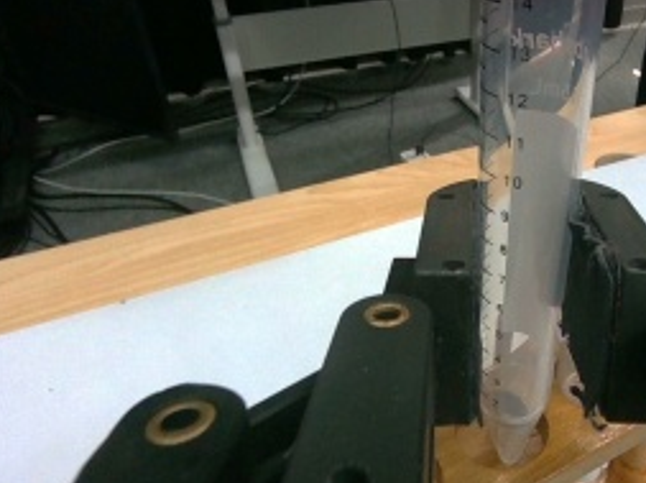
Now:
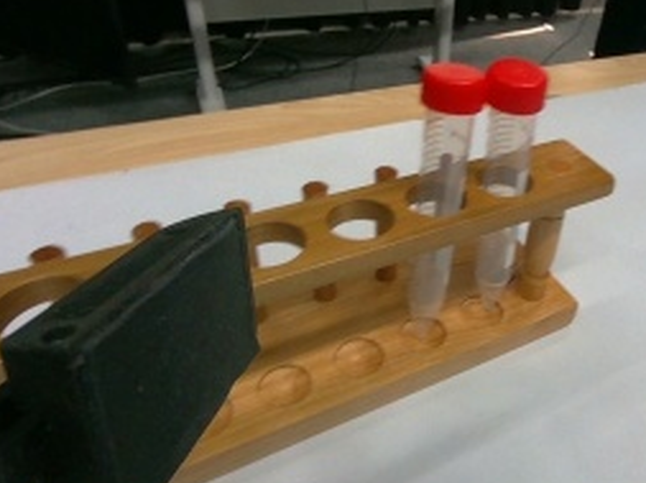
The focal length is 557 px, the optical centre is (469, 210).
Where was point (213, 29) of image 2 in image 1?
[250, 76]
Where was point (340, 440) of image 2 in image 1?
out of view
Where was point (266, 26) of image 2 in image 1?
[303, 68]
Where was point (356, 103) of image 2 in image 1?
[390, 181]
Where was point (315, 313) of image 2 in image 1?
out of view
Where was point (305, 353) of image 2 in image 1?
out of view
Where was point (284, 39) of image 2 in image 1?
[322, 79]
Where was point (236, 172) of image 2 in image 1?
[250, 296]
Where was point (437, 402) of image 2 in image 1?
out of view
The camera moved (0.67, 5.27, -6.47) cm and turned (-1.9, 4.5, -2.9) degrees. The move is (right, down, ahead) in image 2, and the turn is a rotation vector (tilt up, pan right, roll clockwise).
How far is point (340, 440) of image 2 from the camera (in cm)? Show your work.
Match in image 1: out of view, so can't triangulate
Estimated depth ≈ 21.4 cm
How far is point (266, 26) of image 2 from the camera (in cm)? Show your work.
Match in image 1: (303, 68)
Lens distortion: small
With the camera's turn undone = (303, 68) rotated by (1.9, -4.5, 2.9) degrees = (261, 34)
Disparity in y = 34 − 26 = 8 px, too small to triangulate
Estimated depth ≈ 204.9 cm
